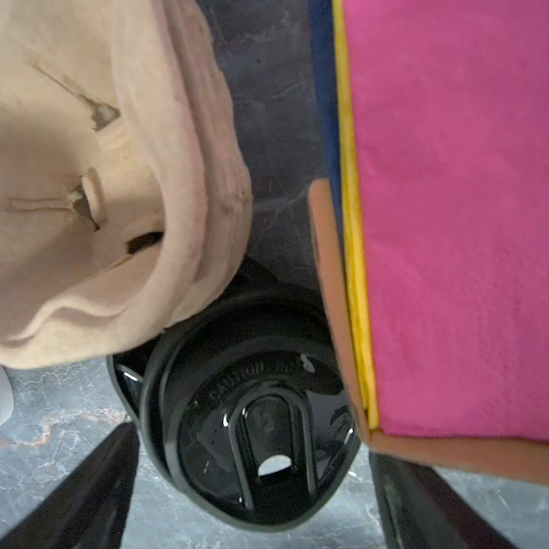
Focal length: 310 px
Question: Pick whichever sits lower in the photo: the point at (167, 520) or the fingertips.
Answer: The point at (167, 520).

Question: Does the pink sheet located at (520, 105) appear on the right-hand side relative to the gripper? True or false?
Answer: True.

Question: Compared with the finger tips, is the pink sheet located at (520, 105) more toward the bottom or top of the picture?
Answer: Top.

